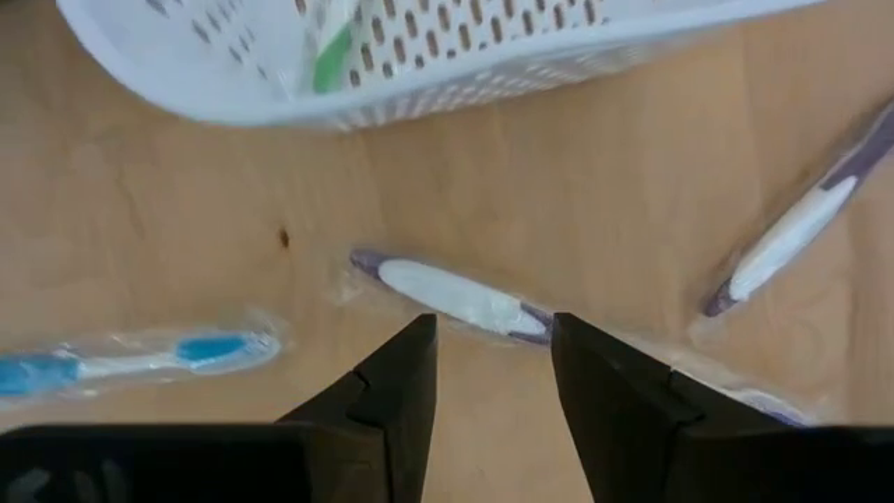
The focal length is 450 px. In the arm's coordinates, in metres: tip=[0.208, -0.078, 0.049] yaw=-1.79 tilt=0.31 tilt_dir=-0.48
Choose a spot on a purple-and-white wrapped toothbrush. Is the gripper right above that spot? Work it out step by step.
Purple-and-white wrapped toothbrush: at (450, 296)
Where the gripper would land: (468, 300)
Gap right in the picture ≈ -0.006 m
Gap up in the picture ≈ 0.002 m
Picture right, in the arm's axes = (cos(yaw), sin(yaw)) = (cos(-1.79), sin(-1.79)) = (-0.217, -0.976)
Picture up, in the arm's axes = (-sin(yaw), cos(yaw)) = (0.976, -0.217)
Move = gap right × picture right + gap up × picture up = -0.006 × (-0.217, -0.976) + 0.002 × (0.976, -0.217) = (0.003, 0.005) m
New position = tip + move = (0.208, -0.078) + (0.003, 0.005) = (0.211, -0.073) m
Distance to move = √(0.003² + 0.005²) = 0.006 m
Lined up (within 0.02 m)? 0.006 < 0.02, so yes
